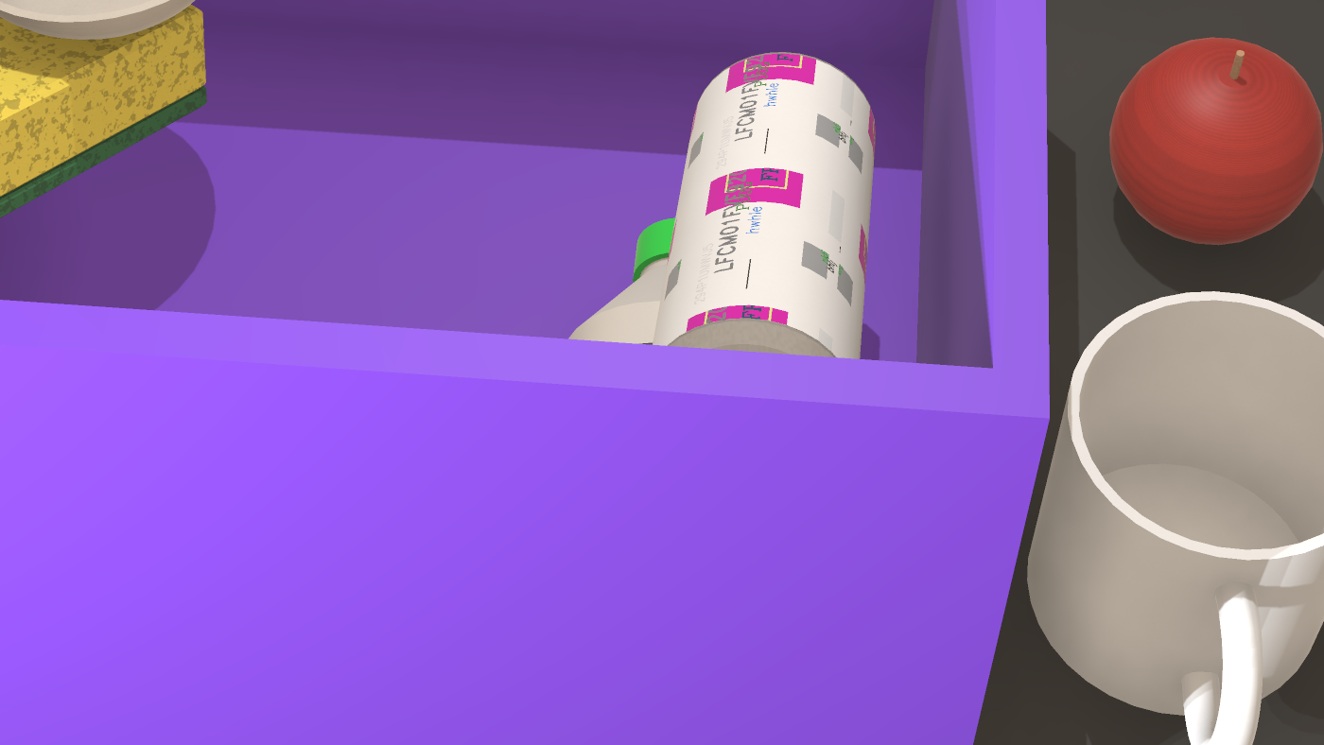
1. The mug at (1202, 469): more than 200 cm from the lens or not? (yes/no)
No
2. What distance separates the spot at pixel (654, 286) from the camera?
67.6 cm from the camera.
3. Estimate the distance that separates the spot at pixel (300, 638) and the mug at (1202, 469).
That's roughly 28.9 cm.
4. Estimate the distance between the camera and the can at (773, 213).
Depth: 61.5 cm.
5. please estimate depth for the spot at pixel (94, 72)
68.3 cm, roughly.
